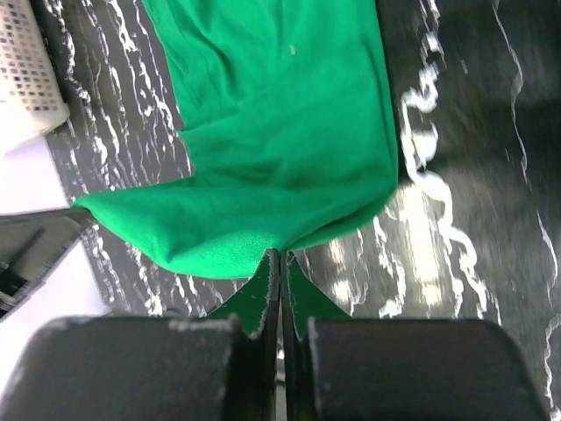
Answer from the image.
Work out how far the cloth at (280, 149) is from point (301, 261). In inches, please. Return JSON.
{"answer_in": 4.2}
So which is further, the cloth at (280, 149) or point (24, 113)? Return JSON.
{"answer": "point (24, 113)"}
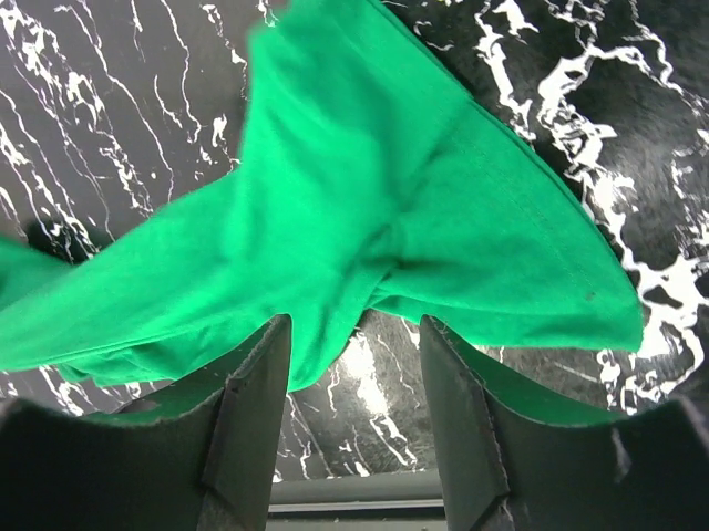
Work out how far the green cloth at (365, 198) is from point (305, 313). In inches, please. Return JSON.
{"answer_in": 3.6}
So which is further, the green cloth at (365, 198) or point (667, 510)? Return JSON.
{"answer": "green cloth at (365, 198)"}
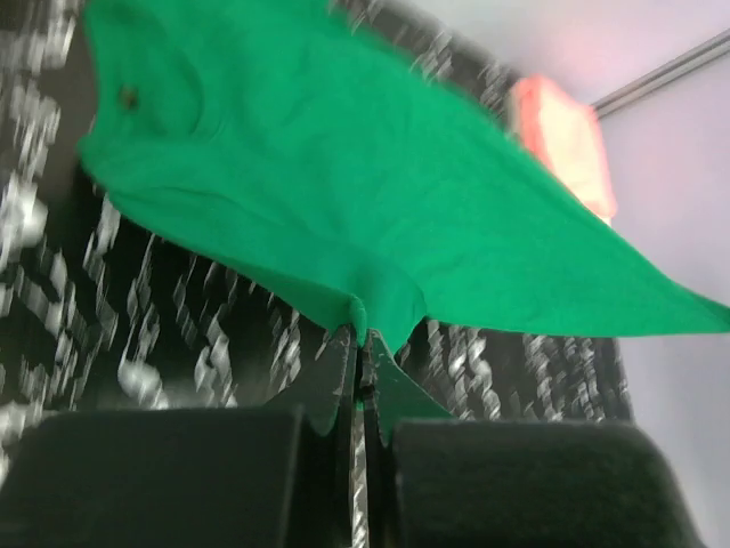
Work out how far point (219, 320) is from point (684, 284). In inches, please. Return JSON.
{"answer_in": 31.2}
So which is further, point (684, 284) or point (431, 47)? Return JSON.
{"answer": "point (684, 284)"}
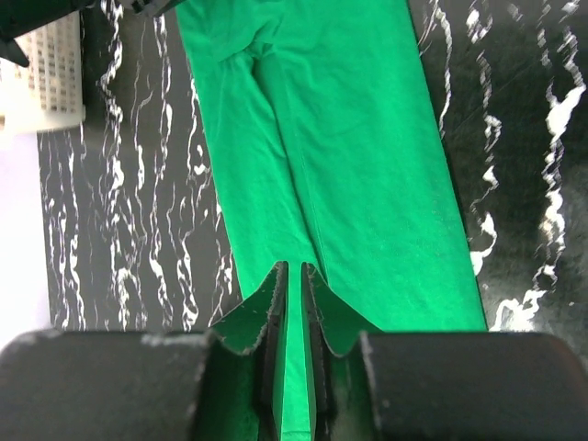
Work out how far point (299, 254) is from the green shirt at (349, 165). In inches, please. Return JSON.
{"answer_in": 3.6}
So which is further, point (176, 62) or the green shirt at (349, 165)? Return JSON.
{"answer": "point (176, 62)"}
